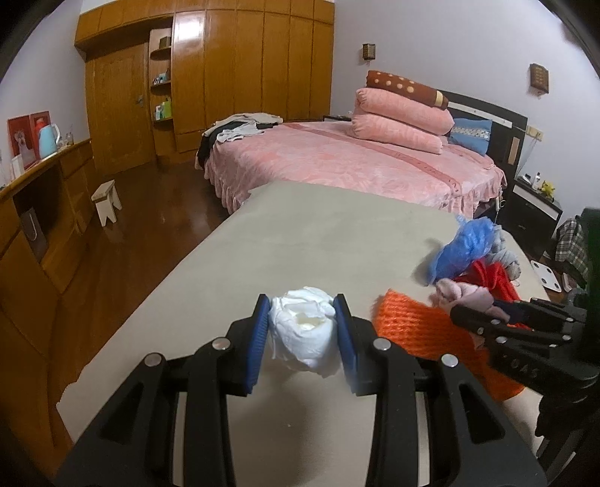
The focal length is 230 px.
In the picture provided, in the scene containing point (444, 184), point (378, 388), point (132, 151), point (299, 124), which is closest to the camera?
point (378, 388)

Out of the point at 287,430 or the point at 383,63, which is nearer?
the point at 287,430

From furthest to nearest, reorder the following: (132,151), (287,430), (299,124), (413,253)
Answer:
(132,151)
(299,124)
(413,253)
(287,430)

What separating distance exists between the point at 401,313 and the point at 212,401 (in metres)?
0.192

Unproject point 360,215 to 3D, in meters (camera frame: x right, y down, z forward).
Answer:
(0.099, -0.052, 0.381)

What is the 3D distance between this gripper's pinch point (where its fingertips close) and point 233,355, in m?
0.062

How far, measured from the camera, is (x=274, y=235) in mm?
322

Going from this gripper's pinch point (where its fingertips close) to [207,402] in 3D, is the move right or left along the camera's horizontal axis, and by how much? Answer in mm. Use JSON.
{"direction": "left", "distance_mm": 26}

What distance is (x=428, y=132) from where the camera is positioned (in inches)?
45.39

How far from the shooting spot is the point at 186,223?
1377mm

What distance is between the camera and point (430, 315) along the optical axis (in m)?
0.193

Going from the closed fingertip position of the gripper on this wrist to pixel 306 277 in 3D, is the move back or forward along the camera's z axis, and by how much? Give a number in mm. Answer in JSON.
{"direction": "forward", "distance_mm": 127}

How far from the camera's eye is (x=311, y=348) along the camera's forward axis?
3.72 inches

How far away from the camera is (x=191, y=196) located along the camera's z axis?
1.721 m

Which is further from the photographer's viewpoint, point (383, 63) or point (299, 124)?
point (383, 63)

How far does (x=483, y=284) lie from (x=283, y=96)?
335.2 centimetres

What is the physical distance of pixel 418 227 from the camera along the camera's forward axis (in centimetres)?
35.7

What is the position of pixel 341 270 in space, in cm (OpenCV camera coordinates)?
(4.6, 2.9, 26.9)

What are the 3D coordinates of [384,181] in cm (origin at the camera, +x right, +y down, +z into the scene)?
(25.8, -20.2, 67.2)

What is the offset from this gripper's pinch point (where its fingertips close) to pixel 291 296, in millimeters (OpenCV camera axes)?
(-6, -8, -11)

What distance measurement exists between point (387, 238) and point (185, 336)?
0.291 metres

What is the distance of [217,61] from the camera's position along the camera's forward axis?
1.985 m

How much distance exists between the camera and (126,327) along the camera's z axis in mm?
179

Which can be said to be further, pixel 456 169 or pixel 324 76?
pixel 324 76

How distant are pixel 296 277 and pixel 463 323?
178 mm

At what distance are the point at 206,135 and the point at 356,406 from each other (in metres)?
1.670

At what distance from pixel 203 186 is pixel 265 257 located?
1880 mm
